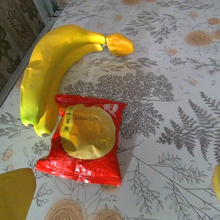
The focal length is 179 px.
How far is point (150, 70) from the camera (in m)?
0.258
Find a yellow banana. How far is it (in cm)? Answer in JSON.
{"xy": [53, 68], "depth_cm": 22.2}
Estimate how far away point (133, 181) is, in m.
0.177
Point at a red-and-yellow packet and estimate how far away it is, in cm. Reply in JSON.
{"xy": [86, 137], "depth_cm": 17.6}
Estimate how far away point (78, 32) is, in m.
0.241
